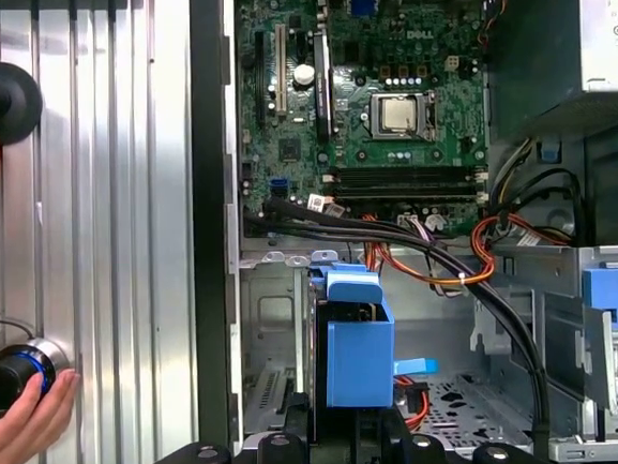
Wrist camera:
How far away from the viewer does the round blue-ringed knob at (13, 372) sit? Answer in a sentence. I'd say 394 mm.
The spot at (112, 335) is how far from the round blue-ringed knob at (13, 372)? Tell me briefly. About 88 mm, straight-line.
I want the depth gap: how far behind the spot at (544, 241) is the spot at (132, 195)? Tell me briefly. Estimated 60 mm.
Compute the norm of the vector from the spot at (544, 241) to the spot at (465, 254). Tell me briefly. Around 72 mm.
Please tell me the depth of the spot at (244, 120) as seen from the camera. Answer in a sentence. That's 424 mm.
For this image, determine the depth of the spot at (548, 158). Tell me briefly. 429 mm, roughly.
